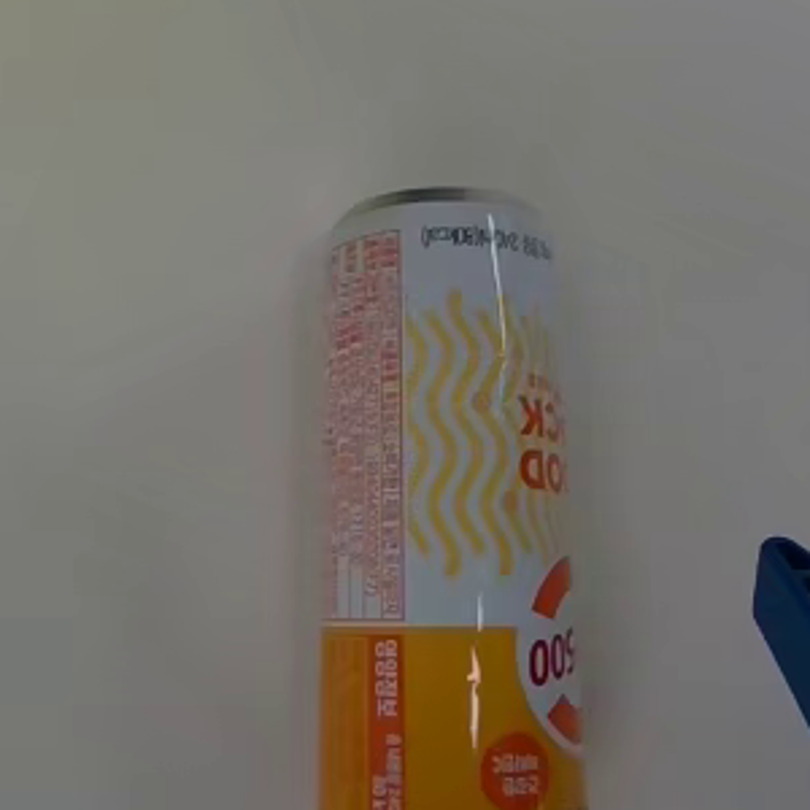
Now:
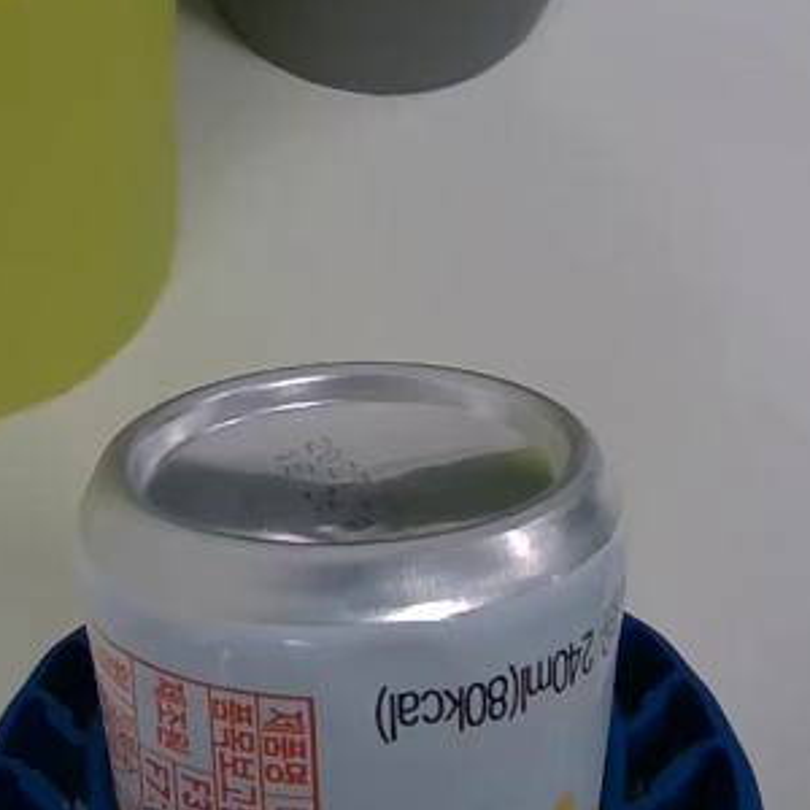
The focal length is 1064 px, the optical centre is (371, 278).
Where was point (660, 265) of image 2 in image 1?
out of view
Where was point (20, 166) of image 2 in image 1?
out of view
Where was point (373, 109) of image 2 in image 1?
out of view
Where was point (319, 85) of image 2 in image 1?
out of view
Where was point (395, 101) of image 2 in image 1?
out of view
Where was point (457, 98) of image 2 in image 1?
out of view
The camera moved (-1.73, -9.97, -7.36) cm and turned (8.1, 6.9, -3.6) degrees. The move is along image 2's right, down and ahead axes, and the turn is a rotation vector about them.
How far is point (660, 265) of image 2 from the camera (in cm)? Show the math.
In image 1: out of view, so can't triangulate
Estimated depth ≈ 41.3 cm
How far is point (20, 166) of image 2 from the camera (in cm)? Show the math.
In image 1: out of view, so can't triangulate
Estimated depth ≈ 23.3 cm
